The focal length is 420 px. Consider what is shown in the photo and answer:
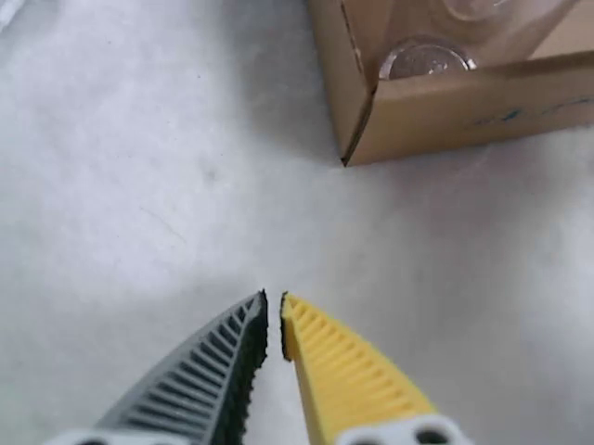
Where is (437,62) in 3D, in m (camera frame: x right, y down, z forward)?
(0.054, -0.062, 0.162)

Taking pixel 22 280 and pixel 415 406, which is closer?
pixel 415 406

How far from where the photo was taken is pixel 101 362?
0.140 m

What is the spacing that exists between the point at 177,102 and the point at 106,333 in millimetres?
86

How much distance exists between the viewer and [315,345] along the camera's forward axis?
10.5cm

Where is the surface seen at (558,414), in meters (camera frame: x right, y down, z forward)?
(0.091, 0.066, 0.145)

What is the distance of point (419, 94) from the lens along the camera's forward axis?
105mm

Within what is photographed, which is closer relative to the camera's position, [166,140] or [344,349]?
[344,349]

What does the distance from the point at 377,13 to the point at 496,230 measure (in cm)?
9.5

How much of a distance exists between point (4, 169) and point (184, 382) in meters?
0.112

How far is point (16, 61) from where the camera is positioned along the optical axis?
156 mm

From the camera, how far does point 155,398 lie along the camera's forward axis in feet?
0.288

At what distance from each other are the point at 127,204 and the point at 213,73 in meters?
0.059

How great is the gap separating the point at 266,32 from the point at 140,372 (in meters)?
0.133

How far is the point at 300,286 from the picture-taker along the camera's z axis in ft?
0.486

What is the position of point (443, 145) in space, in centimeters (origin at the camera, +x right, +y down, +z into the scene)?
(5.3, -2.9, 15.2)

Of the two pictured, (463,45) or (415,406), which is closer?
(415,406)

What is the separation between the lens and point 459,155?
16.1 cm

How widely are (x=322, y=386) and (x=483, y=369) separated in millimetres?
81

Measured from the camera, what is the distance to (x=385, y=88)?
10.3 centimetres

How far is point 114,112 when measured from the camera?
0.156 meters
